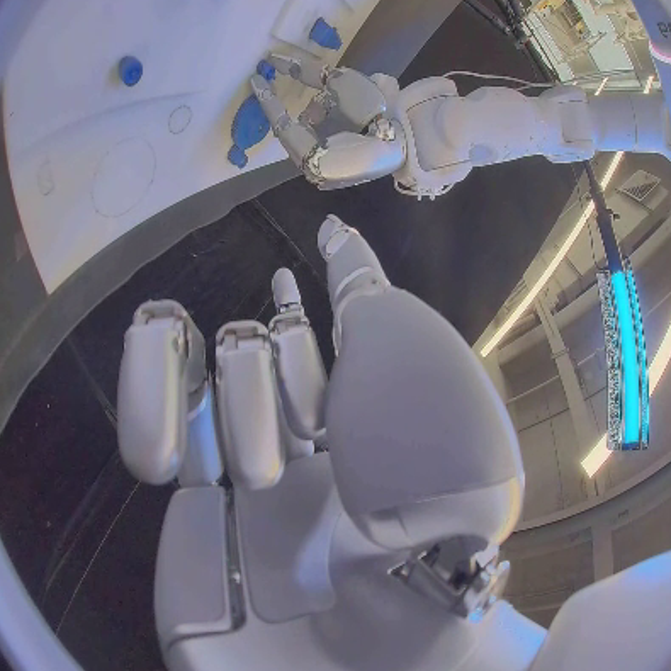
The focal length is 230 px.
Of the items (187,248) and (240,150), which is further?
(187,248)

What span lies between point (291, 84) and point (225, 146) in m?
0.110

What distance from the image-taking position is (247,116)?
0.197 metres

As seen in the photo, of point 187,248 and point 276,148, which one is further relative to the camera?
point 187,248

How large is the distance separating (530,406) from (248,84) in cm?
302.9

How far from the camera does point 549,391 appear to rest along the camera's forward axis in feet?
5.855

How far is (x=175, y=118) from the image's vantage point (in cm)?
13.5

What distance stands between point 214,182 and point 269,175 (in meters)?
0.158

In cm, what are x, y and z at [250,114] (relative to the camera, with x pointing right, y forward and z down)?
(-9.9, 19.8, -19.3)

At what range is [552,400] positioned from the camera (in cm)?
172.5

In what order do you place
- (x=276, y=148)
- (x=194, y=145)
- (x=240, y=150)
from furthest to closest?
(x=276, y=148)
(x=240, y=150)
(x=194, y=145)

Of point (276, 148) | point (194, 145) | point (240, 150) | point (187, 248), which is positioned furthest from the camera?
point (187, 248)

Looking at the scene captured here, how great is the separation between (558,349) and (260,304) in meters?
2.539

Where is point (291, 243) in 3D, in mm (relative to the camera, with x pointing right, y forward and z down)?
(-196, 962, -319)

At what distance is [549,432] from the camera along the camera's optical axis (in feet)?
5.455

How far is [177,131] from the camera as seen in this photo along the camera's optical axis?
148 millimetres

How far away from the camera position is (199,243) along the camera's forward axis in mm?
698

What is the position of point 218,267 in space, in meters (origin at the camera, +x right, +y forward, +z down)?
(-0.417, 0.740, -0.185)

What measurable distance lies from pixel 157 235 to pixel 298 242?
779 millimetres

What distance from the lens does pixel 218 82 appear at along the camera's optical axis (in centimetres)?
14.3

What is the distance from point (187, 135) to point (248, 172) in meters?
0.164

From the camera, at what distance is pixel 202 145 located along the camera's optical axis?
0.189 meters
